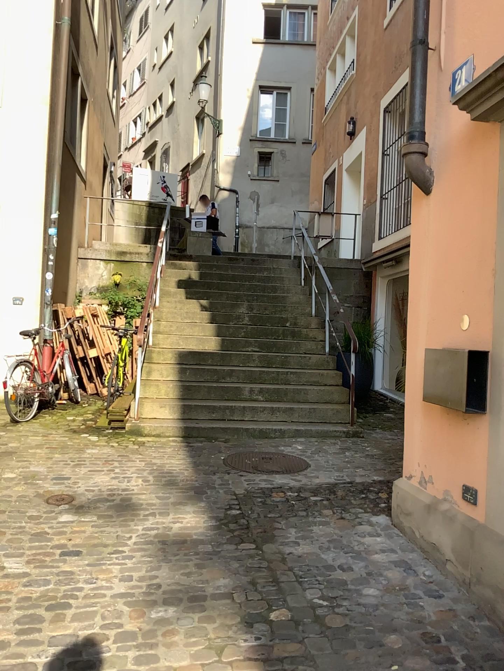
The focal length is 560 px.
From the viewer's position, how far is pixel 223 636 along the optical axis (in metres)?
2.17

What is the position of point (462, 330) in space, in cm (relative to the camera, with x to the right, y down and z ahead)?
(104, -2, 278)

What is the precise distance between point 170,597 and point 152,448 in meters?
2.43

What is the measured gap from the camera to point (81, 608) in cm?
234

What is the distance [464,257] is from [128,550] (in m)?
2.27

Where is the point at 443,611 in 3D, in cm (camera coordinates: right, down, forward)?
(82, 119, 239)

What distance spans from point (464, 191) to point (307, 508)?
2101 millimetres

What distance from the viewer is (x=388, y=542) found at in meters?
3.07

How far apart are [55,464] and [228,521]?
5.66 ft

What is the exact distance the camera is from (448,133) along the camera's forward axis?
2.91 m

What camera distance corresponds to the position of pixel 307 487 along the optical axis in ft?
12.9

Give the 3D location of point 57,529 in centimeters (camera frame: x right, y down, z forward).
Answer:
(-109, 109, 311)

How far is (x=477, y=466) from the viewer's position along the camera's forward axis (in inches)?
101

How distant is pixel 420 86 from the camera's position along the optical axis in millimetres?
3266

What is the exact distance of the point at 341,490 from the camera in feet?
12.7

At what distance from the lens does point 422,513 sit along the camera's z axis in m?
2.97

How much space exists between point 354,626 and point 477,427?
1.03m
